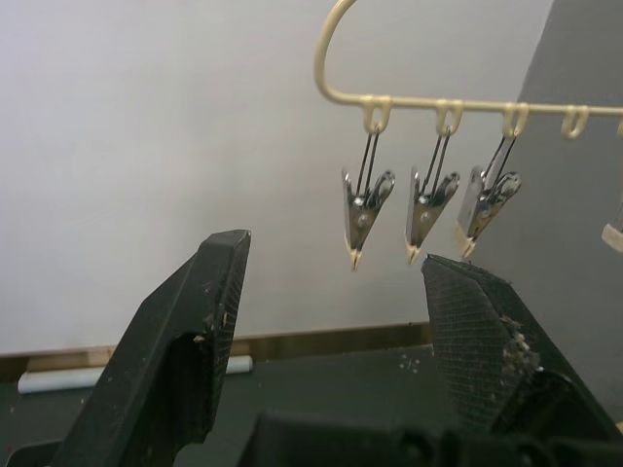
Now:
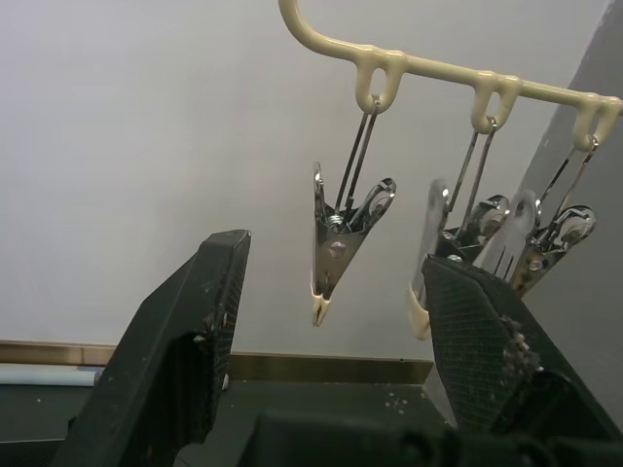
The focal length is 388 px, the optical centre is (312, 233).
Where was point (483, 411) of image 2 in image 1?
on the gripper
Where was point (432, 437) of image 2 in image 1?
on the gripper
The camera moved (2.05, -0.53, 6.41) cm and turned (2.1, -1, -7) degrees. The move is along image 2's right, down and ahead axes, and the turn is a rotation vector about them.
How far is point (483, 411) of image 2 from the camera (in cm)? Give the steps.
In image 1: it moves with the camera, so can't triangulate
Depth by eye: about 7.2 cm
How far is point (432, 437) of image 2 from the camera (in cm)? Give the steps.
In image 1: it moves with the camera, so can't triangulate
Depth by eye: about 5.5 cm
